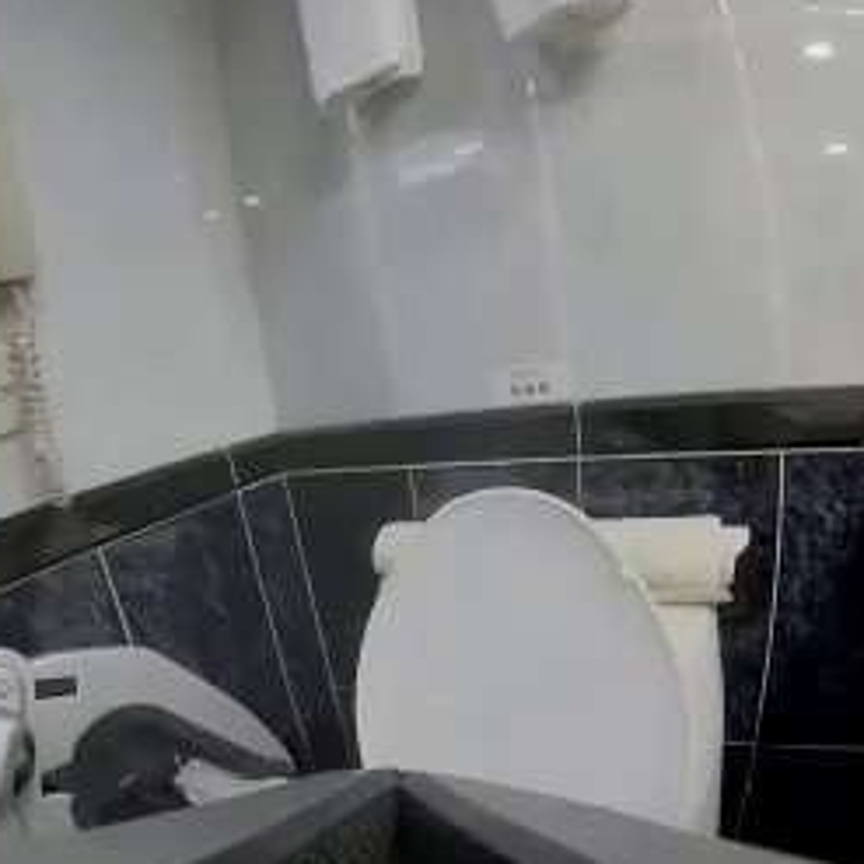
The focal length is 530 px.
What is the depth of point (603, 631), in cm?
44.0
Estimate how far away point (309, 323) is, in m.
0.724
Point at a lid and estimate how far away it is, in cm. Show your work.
Position in the image: (519, 659)
Edges: (372, 613), (675, 671)
Size in pixels = √((675 − 372)² + (671 − 613)²) = 309 px
Real size ≈ 29.4 cm
Distance = focal length × real size / size in pixels = 530 × 29.4 / 309 = 50.4 cm
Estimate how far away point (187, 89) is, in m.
0.612
